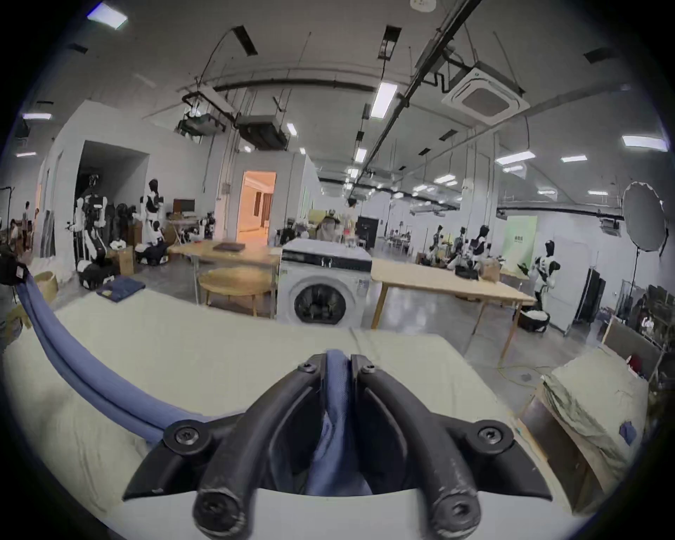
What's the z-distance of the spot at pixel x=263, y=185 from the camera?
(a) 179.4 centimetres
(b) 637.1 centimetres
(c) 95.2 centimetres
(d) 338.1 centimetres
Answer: b
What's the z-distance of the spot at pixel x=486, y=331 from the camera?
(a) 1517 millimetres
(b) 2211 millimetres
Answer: b
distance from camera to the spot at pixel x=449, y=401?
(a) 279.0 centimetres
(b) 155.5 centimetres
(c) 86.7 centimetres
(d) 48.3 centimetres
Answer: d
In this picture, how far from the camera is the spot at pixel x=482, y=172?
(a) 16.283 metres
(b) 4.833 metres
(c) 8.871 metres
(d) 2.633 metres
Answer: b
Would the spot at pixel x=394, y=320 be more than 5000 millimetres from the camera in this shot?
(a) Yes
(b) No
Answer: b
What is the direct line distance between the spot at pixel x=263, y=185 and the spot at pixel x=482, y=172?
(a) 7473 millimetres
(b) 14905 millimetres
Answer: a
